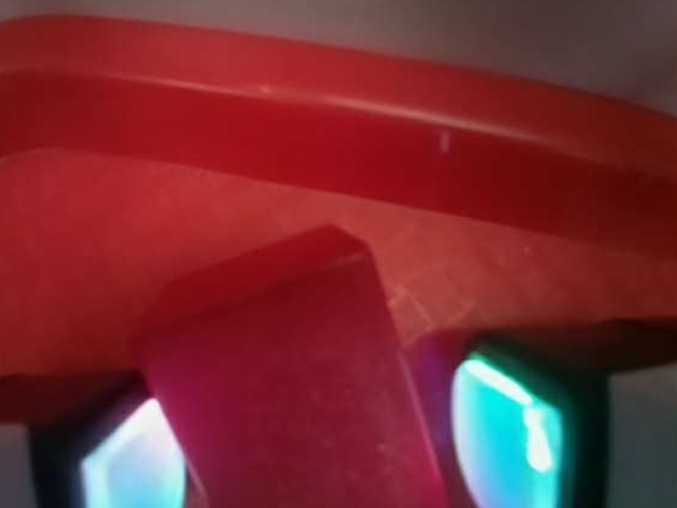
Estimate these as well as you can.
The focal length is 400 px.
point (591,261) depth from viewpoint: 79 mm.
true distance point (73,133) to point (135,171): 15 mm.
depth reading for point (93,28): 72 mm.
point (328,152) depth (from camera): 73 mm.
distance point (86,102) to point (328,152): 48 mm.
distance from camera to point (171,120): 72 mm.
